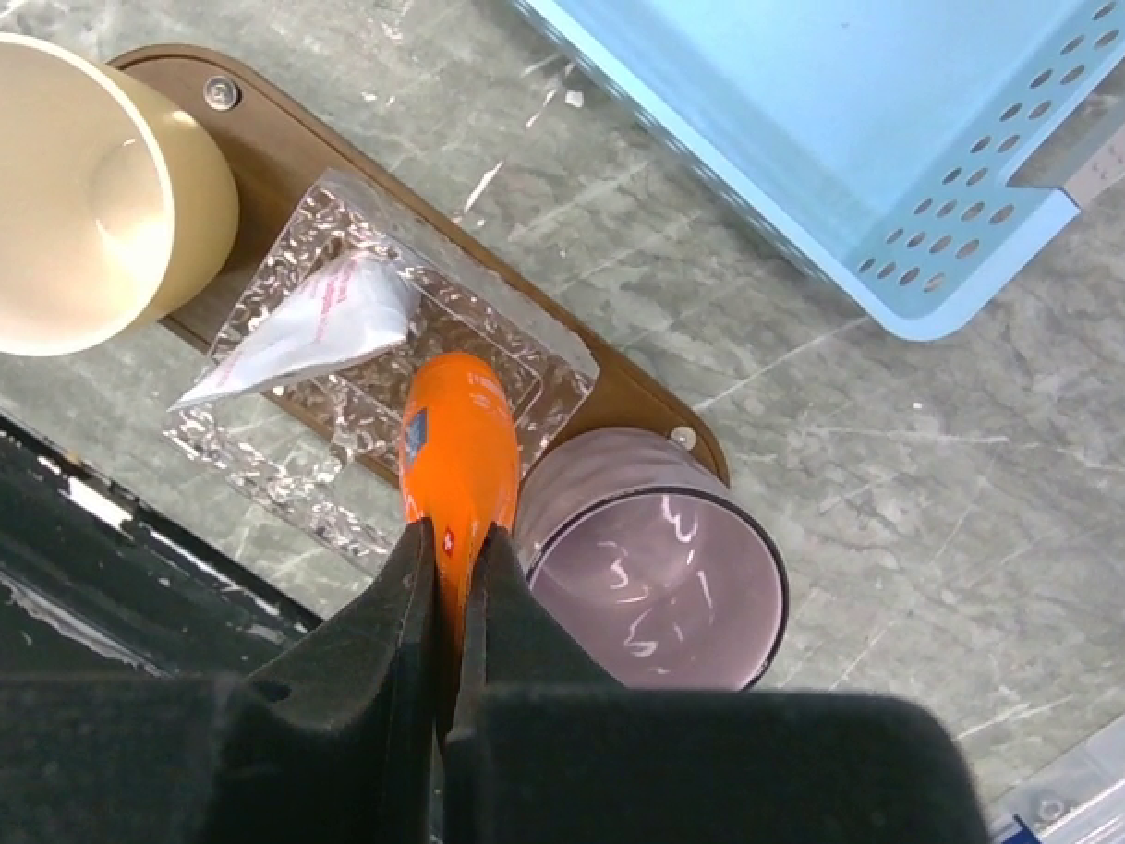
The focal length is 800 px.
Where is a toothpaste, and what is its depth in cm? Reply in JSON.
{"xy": [460, 453], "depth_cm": 15.3}
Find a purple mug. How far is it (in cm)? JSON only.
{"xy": [653, 575], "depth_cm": 34.8}
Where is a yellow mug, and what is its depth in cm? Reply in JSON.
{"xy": [17, 183], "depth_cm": 24.9}
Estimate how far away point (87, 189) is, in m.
0.29
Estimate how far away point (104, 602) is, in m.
0.38
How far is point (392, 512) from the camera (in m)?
0.26
